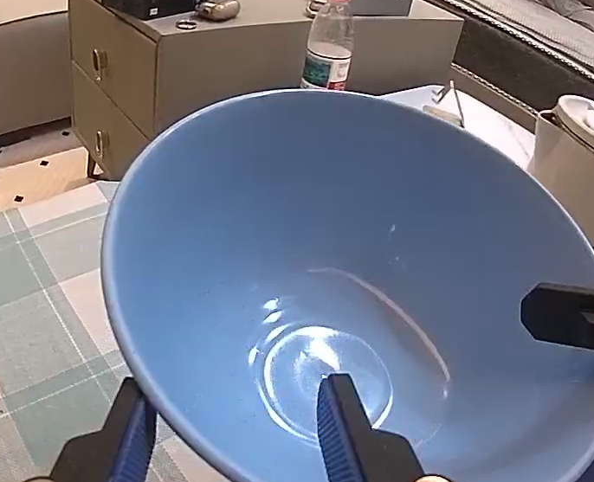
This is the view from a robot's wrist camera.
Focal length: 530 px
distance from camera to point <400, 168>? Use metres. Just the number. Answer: 0.216
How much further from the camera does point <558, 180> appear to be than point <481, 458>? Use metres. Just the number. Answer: 0.343
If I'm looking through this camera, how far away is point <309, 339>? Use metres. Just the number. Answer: 0.206
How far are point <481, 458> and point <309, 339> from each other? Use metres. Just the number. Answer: 0.083
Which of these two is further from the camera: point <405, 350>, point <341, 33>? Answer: point <341, 33>
